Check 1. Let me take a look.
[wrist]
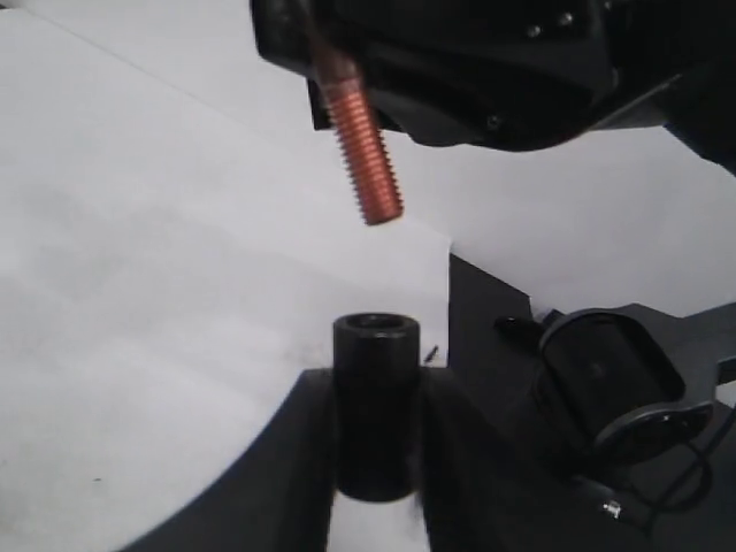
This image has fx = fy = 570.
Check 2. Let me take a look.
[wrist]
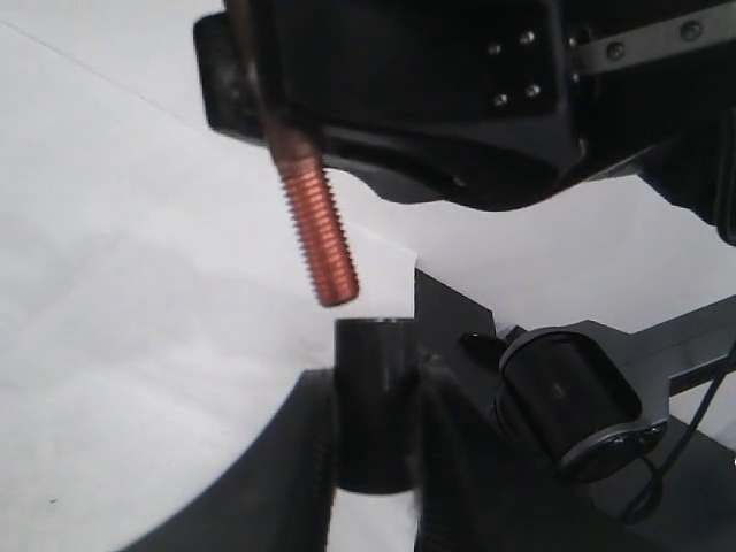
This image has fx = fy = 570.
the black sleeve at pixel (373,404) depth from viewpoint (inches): 4.1
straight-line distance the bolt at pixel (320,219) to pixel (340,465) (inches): 1.9
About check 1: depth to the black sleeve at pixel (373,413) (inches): 4.1
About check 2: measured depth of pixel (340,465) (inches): 4.2
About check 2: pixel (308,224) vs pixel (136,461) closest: pixel (308,224)
